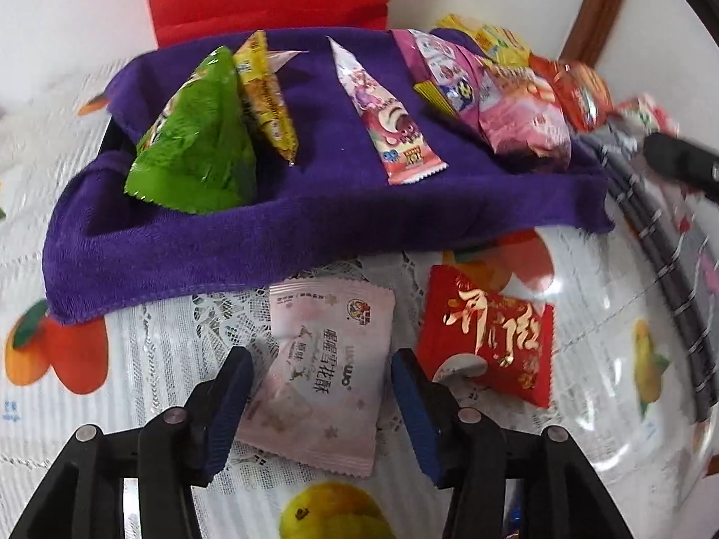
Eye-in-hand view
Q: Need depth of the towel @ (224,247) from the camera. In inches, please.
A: 4.5 in
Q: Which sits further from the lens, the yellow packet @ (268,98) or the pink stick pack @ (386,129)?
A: The pink stick pack
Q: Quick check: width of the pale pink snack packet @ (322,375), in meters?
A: 0.046 m
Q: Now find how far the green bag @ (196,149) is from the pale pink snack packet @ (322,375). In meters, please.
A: 0.098 m
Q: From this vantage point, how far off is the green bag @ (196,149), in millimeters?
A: 103 mm
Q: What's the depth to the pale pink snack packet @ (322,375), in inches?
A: 4.7 in
